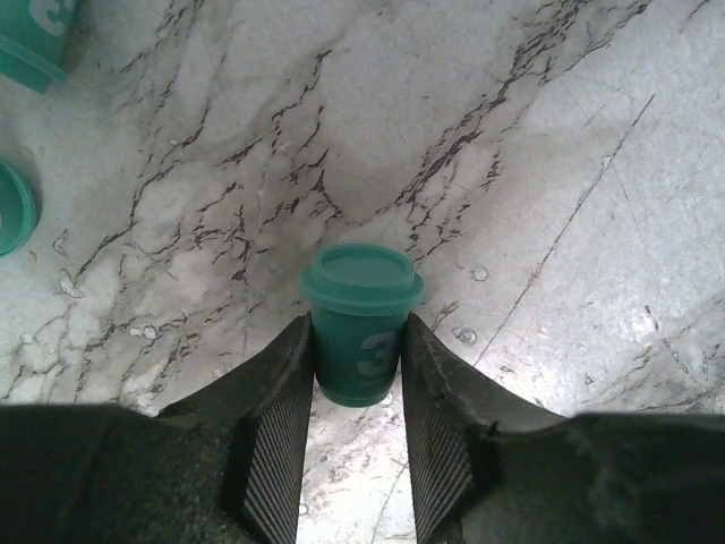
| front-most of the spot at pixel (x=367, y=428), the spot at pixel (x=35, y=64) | the spot at pixel (x=35, y=64) |
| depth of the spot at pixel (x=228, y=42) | 14.0 centimeters |
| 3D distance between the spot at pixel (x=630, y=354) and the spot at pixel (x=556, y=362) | 2.5 centimeters |
